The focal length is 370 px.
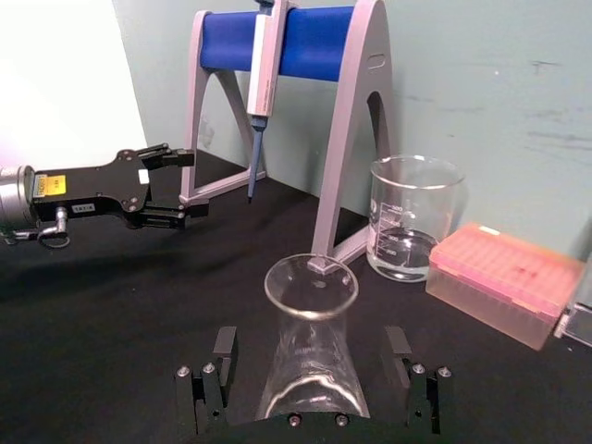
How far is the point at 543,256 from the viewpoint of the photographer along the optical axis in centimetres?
34.7

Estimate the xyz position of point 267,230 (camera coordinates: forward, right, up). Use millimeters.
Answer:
(509, -36, -12)

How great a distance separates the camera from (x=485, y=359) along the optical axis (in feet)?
1.013

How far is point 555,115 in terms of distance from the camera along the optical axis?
32.6cm

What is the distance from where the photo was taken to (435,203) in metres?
0.352

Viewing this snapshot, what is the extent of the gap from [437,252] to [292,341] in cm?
23.7

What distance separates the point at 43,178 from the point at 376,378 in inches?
13.38

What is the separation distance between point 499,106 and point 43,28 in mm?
975

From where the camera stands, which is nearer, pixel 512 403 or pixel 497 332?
pixel 512 403

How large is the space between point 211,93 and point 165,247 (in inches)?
14.97

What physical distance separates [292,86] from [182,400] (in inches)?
20.03

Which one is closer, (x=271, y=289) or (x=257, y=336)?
(x=271, y=289)

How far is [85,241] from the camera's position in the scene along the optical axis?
1.616 ft

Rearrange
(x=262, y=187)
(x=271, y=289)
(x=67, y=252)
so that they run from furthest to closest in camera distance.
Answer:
(x=262, y=187)
(x=67, y=252)
(x=271, y=289)

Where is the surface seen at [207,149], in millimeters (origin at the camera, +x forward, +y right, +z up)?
(813, -192, 163)

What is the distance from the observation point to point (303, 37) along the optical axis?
37.9cm

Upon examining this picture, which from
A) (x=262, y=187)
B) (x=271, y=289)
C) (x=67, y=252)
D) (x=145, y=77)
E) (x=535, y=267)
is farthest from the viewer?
(x=145, y=77)

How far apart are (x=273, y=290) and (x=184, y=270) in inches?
10.89

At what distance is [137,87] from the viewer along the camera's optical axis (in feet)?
3.222

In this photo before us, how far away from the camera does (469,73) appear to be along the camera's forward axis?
14.43 inches

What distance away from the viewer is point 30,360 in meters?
0.319

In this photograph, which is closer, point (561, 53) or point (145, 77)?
point (561, 53)

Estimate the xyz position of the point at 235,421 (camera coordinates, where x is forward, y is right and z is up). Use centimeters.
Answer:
(26.7, -4.3, -14.7)
